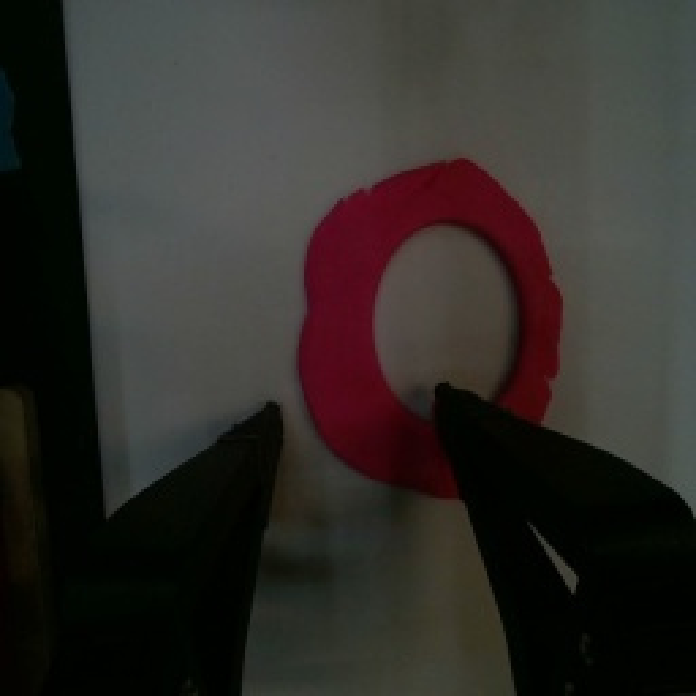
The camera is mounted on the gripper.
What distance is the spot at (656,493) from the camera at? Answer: I'd say 3.0 inches.
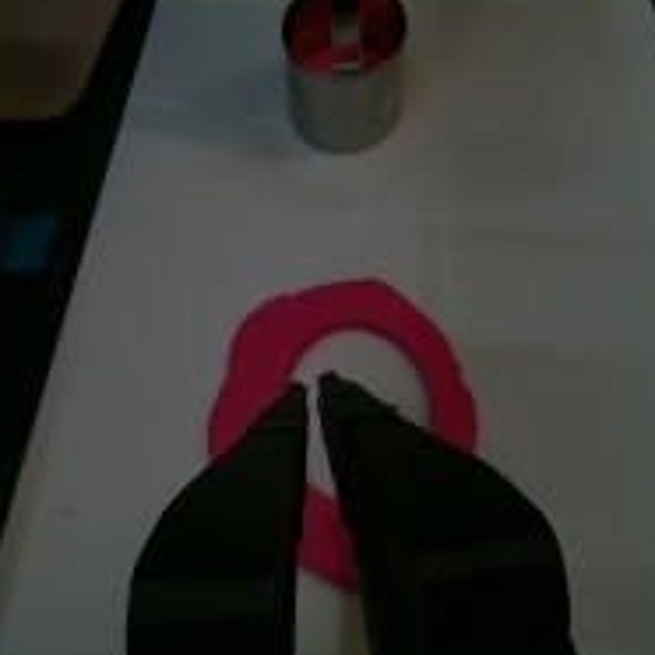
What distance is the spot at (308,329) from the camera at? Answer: I'd say 9.5 inches.
